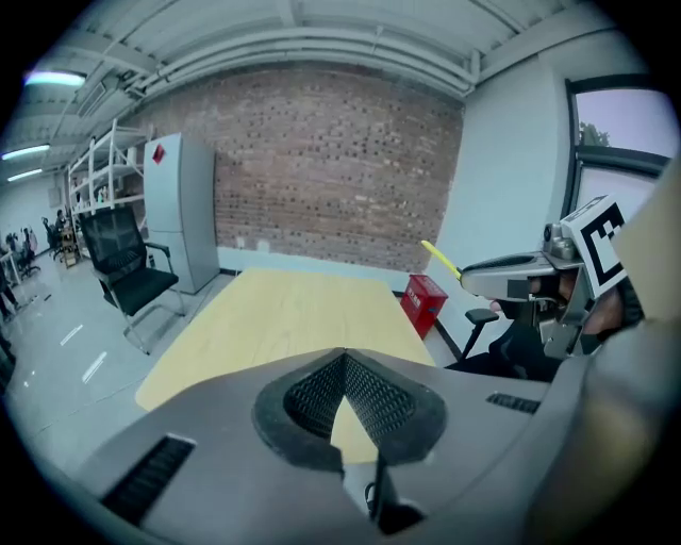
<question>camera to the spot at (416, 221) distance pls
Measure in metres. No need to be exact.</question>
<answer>1.65</answer>
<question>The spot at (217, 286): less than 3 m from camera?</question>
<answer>yes</answer>
